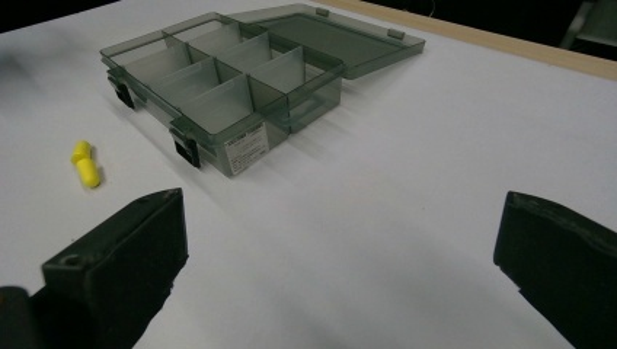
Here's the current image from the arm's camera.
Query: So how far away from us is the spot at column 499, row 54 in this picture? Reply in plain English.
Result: Close to 13.2 in.
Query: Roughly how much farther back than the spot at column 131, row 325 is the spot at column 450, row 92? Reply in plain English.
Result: It's 9.0 in deeper.
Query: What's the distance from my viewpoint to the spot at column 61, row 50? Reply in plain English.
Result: Its depth is about 16.0 in.
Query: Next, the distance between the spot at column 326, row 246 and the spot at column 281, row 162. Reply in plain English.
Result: Just about 3.1 in.
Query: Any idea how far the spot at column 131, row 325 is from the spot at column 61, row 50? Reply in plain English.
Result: Around 19.1 in, point to point.
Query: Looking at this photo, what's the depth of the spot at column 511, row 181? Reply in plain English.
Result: About 8.6 in from the camera.
